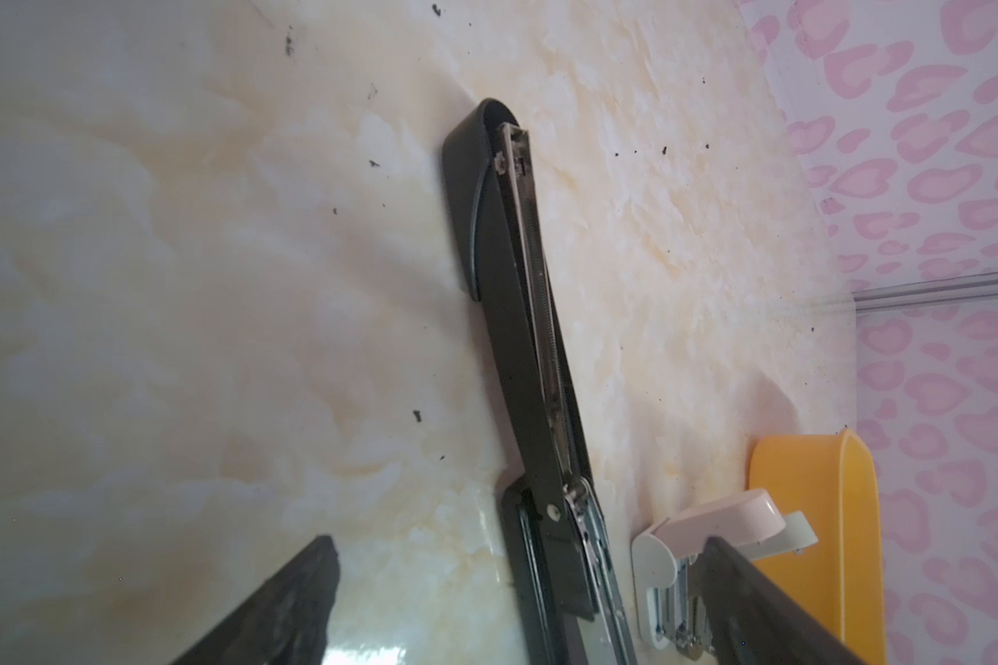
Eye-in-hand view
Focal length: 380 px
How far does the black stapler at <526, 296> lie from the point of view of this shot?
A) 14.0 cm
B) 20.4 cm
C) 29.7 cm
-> A
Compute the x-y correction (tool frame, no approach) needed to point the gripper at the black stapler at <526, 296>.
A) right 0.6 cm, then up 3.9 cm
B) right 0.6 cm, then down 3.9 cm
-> A
